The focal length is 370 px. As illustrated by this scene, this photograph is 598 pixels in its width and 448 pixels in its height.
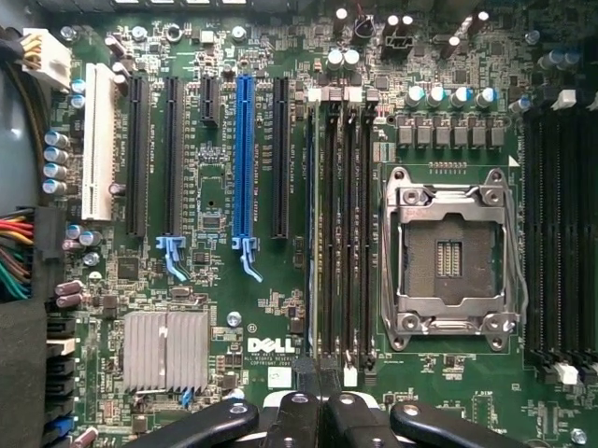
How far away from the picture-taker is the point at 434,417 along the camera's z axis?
0.086m

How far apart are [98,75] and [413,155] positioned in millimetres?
181

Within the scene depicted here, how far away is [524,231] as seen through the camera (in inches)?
8.24

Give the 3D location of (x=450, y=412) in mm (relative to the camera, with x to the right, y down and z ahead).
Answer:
(87, 104, 207)

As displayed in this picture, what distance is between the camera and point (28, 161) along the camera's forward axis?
0.675 feet

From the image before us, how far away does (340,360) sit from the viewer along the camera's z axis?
20.3cm

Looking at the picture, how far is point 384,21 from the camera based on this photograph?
0.213m

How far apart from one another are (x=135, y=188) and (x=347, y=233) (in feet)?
0.395

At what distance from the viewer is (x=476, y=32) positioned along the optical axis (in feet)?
0.693

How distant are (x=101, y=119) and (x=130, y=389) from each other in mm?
150

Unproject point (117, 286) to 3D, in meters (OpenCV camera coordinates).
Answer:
(-0.104, 0.033, 0.210)

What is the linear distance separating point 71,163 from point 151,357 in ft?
0.397

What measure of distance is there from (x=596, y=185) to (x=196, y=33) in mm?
247

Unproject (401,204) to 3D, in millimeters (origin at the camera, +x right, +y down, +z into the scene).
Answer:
(57, -13, 205)

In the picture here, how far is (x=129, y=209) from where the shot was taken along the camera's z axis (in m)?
0.202

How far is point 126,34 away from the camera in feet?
0.704

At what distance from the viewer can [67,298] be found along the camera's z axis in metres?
0.200

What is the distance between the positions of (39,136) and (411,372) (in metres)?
0.251
